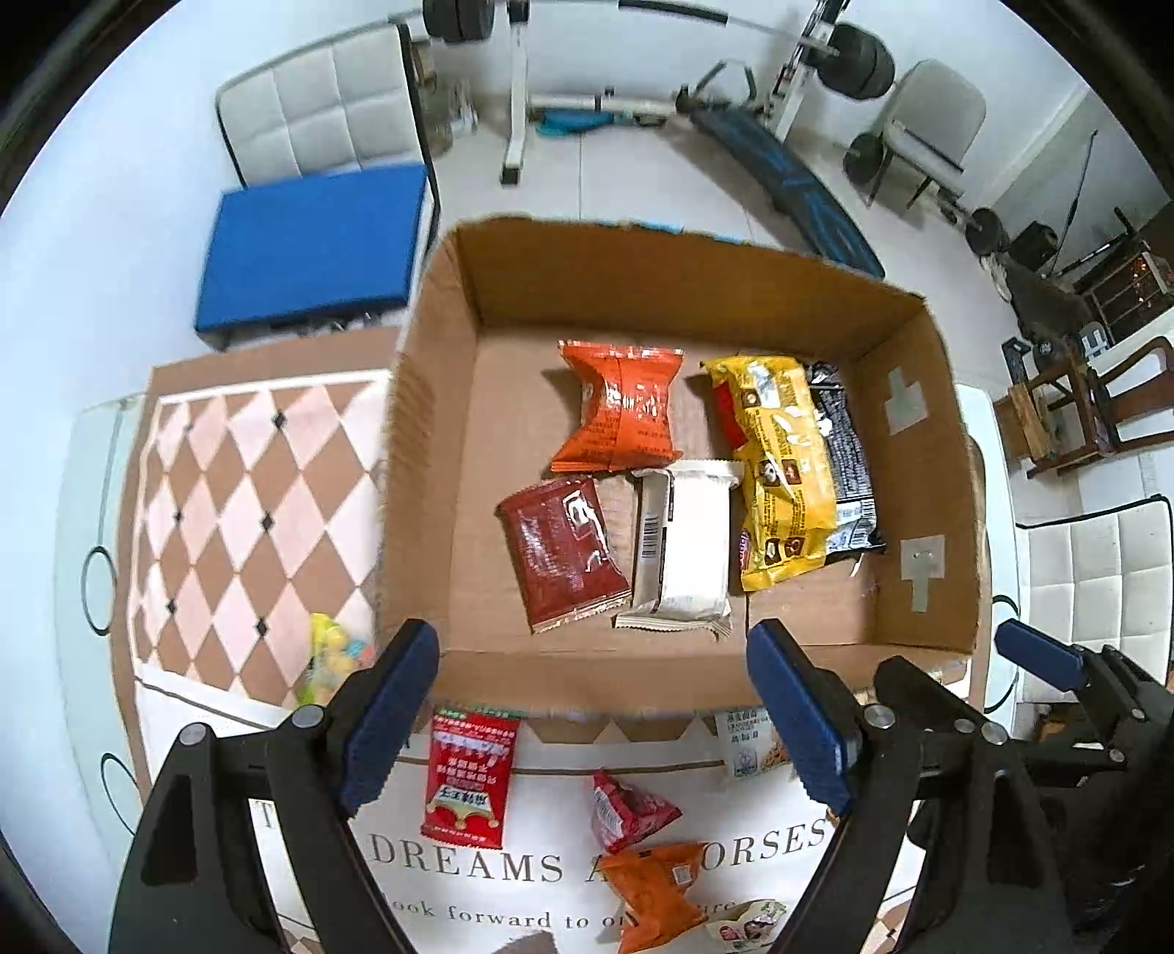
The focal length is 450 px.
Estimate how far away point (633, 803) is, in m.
0.240
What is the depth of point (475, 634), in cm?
27.4
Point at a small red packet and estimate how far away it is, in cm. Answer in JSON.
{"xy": [470, 756], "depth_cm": 25.7}
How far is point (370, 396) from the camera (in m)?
0.311
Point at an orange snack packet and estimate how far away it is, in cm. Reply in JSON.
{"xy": [625, 382], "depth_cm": 26.9}
